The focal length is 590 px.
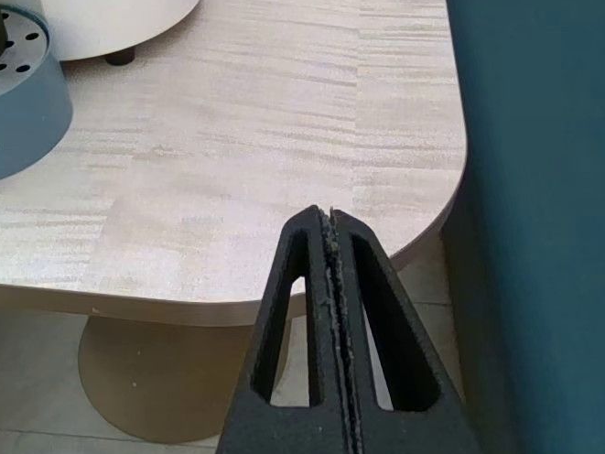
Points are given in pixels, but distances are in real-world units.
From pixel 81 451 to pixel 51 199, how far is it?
77.0 cm

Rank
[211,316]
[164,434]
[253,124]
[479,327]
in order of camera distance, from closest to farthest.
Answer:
[211,316], [253,124], [479,327], [164,434]

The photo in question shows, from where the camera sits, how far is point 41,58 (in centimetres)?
32.9

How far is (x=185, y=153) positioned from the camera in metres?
0.349

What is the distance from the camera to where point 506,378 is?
680 mm

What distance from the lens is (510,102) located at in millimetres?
925

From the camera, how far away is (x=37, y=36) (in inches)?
13.62

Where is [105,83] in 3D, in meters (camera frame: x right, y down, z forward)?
(-0.134, -0.097, 0.398)

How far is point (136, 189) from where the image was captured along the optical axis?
32.8 centimetres

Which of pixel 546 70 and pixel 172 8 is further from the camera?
pixel 546 70

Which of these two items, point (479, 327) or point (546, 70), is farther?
point (546, 70)

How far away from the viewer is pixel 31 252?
0.965 feet

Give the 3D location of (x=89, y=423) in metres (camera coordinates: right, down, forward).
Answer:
(-0.367, 0.336, 0.981)

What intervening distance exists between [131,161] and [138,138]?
0.071 feet

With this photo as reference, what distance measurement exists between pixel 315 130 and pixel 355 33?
0.115 meters

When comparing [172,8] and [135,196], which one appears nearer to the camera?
[135,196]

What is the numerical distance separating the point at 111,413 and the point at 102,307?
0.790 metres

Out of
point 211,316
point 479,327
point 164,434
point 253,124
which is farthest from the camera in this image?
point 164,434

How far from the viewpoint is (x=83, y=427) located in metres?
0.972

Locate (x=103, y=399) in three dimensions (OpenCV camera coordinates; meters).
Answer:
(-0.349, 0.302, 1.006)

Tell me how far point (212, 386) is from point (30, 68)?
2.635 ft

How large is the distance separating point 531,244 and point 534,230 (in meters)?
0.026

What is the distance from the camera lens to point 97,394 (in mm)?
1012
